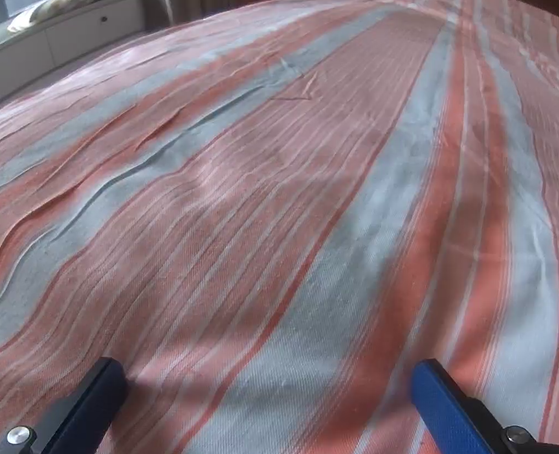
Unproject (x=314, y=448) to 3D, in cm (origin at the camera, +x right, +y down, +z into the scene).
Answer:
(1.0, 5.7, 7.4)

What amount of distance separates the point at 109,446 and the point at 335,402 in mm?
65

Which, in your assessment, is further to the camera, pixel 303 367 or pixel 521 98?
pixel 521 98

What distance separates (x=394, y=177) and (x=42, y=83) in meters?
1.46

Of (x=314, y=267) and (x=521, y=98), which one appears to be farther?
(x=521, y=98)

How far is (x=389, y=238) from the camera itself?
124 mm

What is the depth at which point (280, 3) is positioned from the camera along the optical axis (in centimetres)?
69.1

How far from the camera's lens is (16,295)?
100 millimetres

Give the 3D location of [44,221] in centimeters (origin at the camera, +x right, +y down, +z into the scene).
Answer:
(-10.5, -0.6, 12.6)

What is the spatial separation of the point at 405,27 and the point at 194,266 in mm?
471

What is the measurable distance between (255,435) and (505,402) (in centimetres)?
7.8

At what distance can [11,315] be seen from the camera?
94 mm

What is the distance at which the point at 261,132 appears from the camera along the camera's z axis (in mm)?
174

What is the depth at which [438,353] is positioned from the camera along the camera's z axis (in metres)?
0.09

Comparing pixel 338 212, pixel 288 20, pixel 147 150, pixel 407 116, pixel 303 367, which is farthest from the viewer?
pixel 288 20

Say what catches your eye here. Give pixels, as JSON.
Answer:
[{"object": "window bench", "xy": [61, 29]}]

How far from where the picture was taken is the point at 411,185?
5.80 inches

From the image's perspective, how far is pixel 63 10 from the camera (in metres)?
1.00
